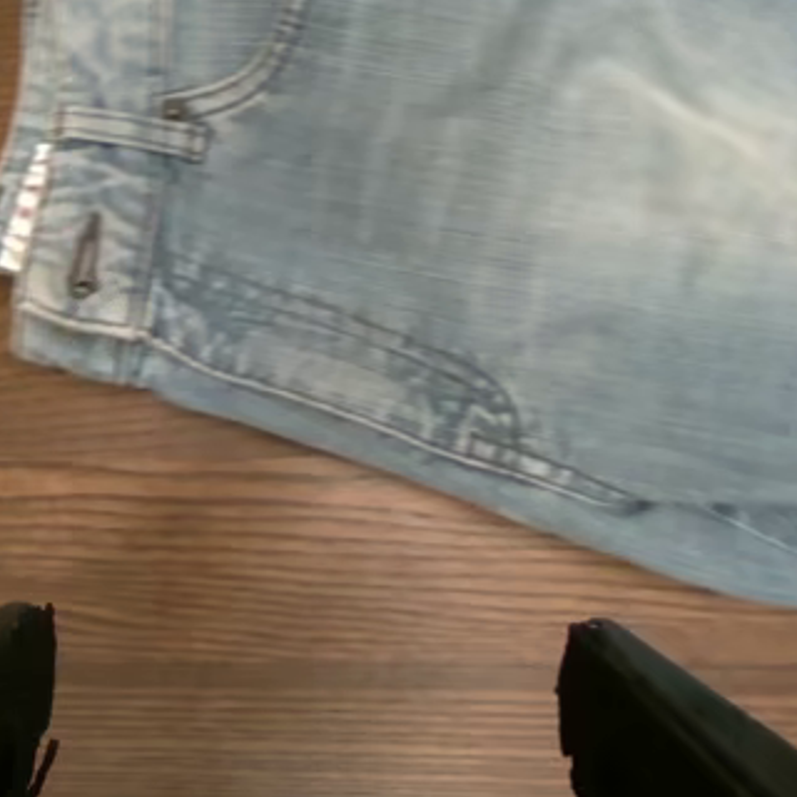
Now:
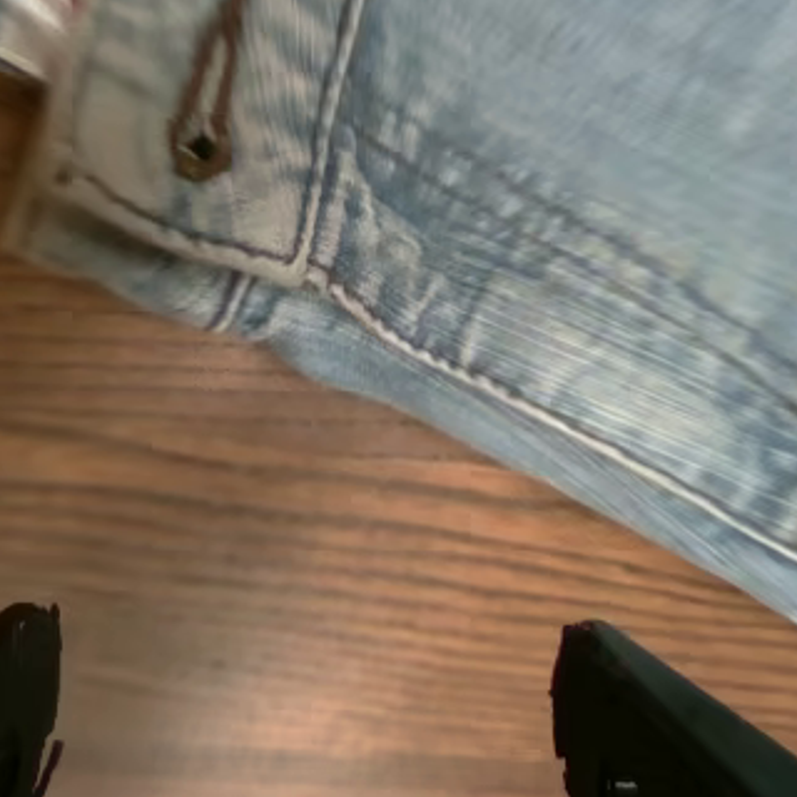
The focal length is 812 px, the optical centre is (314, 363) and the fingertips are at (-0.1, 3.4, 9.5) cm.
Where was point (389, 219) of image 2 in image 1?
[184, 307]
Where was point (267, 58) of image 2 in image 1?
[110, 245]
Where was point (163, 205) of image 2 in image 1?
[65, 308]
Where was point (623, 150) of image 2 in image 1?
[310, 257]
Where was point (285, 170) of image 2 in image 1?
[121, 289]
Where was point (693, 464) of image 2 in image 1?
[382, 409]
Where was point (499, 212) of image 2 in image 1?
[247, 297]
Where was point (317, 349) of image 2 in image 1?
[173, 385]
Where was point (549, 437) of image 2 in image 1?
[303, 411]
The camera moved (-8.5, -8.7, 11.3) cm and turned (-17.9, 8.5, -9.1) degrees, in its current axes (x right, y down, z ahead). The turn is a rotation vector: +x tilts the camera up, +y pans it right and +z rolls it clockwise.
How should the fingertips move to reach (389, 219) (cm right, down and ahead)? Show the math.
Match in image 1: (184, 307)
Lens distortion: small
With the camera's turn undone = (184, 307) rotated by (17.9, -8.5, 9.1) degrees = (74, -3)
Disparity in x = 74 - 389 = -315 px
Pixels from centre = 74 - 314 = -240 px
Depth = (focal length · move right - pixels from centre · move ahead) / disparity = (812 · (-8.5) - (-240) · 11.3) / (-315) = (-6902 - (-2712)) / (-315) = -4190 / (-315) = 13.3 cm
Right of the camera = (x - centre x) · depth / focal length = (389 - 314) · 13.3 / 812 = 1.2 cm
Down from the camera = (y - centre y) · depth / focal length = (219 - 363) · 13.3 / 812 = -2.4 cm
Offset = (right, down, depth) - fingertips = (1.2, -2.4, 13.3) - (-0.1, 3.4, 9.5) = (1.3, -5.8, 3.8) cm
Between the fingers? no
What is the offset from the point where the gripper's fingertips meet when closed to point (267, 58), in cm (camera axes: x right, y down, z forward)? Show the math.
Match in image 1: (110, 245)
Lens distortion: small
With the camera's turn undone = (110, 245) rotated by (17.9, -8.5, 9.1) degrees = (-8, -98)
Disparity in x = -8 - 267 = -275 px
Pixels from centre = -8 - 314 = -322 px
Depth = (focal length · move right - pixels from centre · move ahead) / disparity = (812 · (-8.5) - (-322) · 11.3) / (-275) = (-6902 - (-3638.6)) / (-275) = -3263.4 / (-275) = 11.9 cm
Right of the camera = (x - centre x) · depth / focal length = (267 - 314) · 11.9 / 812 = -0.7 cm
Down from the camera = (y - centre y) · depth / focal length = (58 - 363) · 11.9 / 812 = -4.5 cm
Offset = (right, down, depth) - fingertips = (-0.7, -4.5, 11.9) - (-0.1, 3.4, 9.5) = (-0.6, -7.9, 2.4) cm
Between the fingers? no
